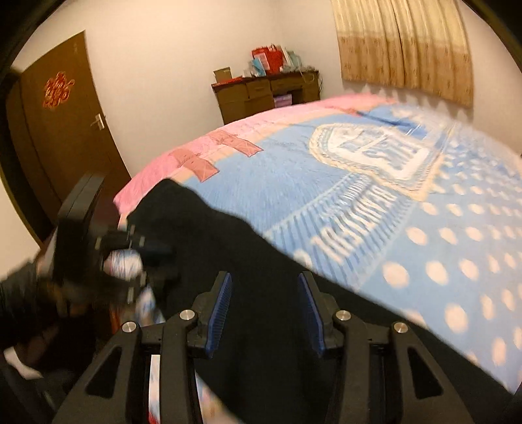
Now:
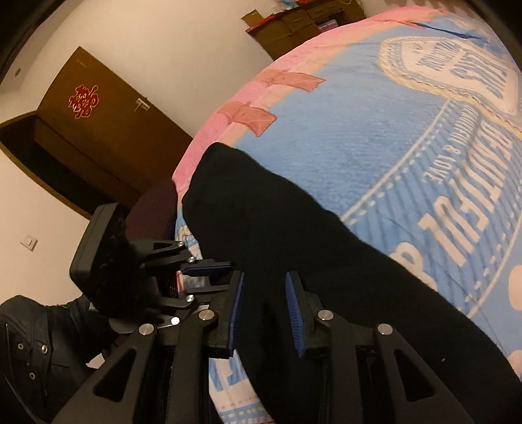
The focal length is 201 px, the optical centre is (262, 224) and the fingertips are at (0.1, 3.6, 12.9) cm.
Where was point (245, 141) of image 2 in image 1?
[191, 183]
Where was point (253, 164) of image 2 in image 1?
[197, 199]
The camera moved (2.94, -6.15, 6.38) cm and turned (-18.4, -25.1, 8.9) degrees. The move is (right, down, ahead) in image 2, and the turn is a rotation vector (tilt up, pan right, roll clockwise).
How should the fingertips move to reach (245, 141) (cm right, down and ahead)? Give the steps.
Same point in image 1: (191, 183)
Lens distortion: too large to triangulate
Depth by eye ≈ 31.5 cm
Right of the camera ≈ -2.9 cm
Down from the camera ≈ -13.9 cm
Offset = (right, down, depth) − fingertips = (-2.9, -13.9, 31.5) − (0.1, 3.6, 12.9) = (-3.0, -17.5, 18.6) cm
Between the fingers? no
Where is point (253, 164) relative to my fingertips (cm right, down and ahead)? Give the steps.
Same point in image 1: (197, 199)
Lens distortion: small
With the camera's turn undone = (197, 199) rotated by (18.4, 25.1, -8.9) degrees = (278, 135)
Parallax in y = 135 − 164 = -29 px
Pixels from centre = 135 − 224 = -89 px
Depth = (focal length × move down − pixels from centre × move ahead) ÷ parallax = (201 × (-6.15) − (-89) × 6.38) ÷ (-29) = (-1236.15 − (-567.82)) ÷ (-29) = -668.33 ÷ (-29) = 23.0 cm
Right of the camera ≈ -1.2 cm
Down from the camera ≈ -7.0 cm
Offset = (right, down, depth) − fingertips = (-1.2, -7.0, 23.0) − (0.1, 3.6, 12.9) = (-1.3, -10.6, 10.1) cm
Between the fingers? no
